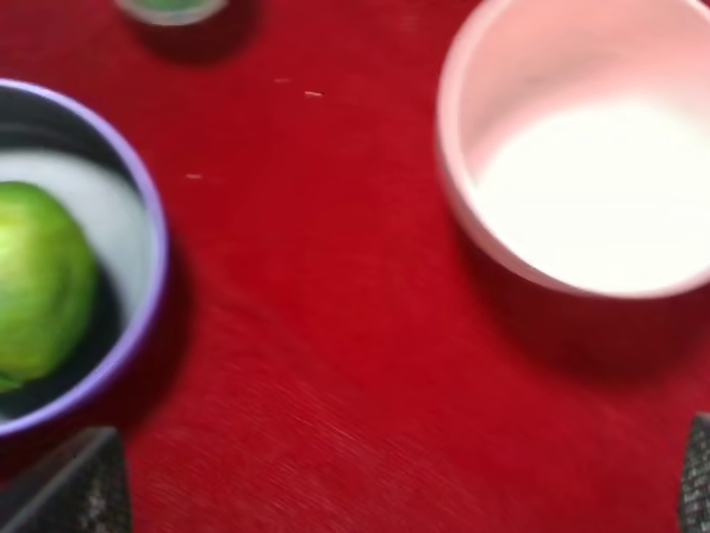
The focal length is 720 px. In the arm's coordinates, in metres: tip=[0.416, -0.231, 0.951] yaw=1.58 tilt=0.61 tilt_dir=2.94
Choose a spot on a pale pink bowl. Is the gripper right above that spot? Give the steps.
Pale pink bowl: at (519, 53)
Going straight down, the gripper lands at: (303, 448)
Error right in the image: about 0.096 m
Error up in the image: about 0.180 m
Image right, in the arm's axes = (cos(yaw), sin(yaw)) = (cos(1.58), sin(1.58)) = (-0.009, 1.000)
Image up, in the arm's axes = (-sin(yaw), cos(yaw)) = (-1.000, -0.009)
Move = error right * image right + error up * image up = 0.096 * (-0.009, 1.000) + 0.180 * (-1.000, -0.009) = (-0.181, 0.094) m
New position = tip + move = (0.416, -0.231) + (-0.181, 0.094) = (0.235, -0.137) m
Distance to move = sqrt((-0.181)^2 + 0.094^2) = 0.204 m
Lined up (within 0.02 m)? 0.204 >= 0.02, so no
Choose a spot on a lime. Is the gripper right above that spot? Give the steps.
Lime: at (49, 268)
Going straight down, the gripper lands at: (303, 448)
Error right in the image: about -0.096 m
Error up in the image: about 0.066 m
Image right, in the arm's axes = (cos(yaw), sin(yaw)) = (cos(1.58), sin(1.58)) = (-0.009, 1.000)
Image up, in the arm's axes = (-sin(yaw), cos(yaw)) = (-1.000, -0.009)
Move = error right * image right + error up * image up = -0.096 * (-0.009, 1.000) + 0.066 * (-1.000, -0.009) = (-0.065, -0.097) m
New position = tip + move = (0.416, -0.231) + (-0.065, -0.097) = (0.351, -0.328) m
Distance to move = sqrt((-0.065)^2 + (-0.097)^2) = 0.117 m
Lined up (within 0.02 m)? 0.117 >= 0.02, so no
